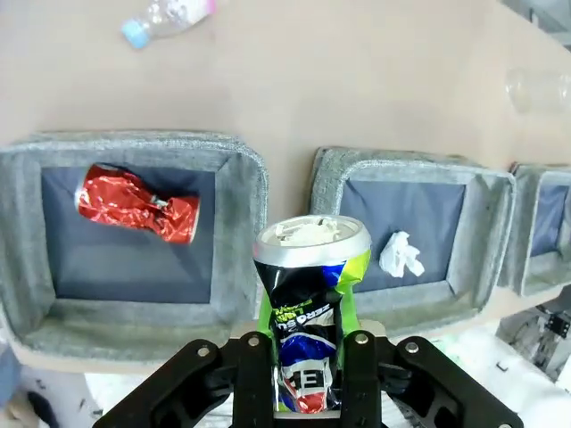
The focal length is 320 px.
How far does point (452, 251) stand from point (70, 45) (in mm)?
578

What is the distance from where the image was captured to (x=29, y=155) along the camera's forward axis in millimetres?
263

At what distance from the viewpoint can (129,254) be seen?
1.097 feet

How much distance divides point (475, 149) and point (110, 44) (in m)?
0.499

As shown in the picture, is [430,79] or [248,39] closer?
[248,39]

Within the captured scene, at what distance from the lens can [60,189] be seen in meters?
0.292

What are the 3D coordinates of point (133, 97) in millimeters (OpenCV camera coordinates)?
(-162, -126, 295)

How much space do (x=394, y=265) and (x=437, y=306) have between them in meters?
0.136

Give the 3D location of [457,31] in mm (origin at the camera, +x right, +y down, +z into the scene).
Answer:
(240, -267, 363)

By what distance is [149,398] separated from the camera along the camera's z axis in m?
0.077

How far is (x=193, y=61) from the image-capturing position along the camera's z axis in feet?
0.987

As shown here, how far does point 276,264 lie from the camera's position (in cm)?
11.8

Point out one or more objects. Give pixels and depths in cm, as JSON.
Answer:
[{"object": "dark printed can", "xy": [309, 285], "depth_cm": 11.9}]

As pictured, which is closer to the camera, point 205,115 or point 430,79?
point 205,115

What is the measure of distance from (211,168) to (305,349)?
0.252 metres

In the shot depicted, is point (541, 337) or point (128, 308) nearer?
point (128, 308)

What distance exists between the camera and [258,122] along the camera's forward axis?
0.338 metres

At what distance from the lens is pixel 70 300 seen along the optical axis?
0.326 meters
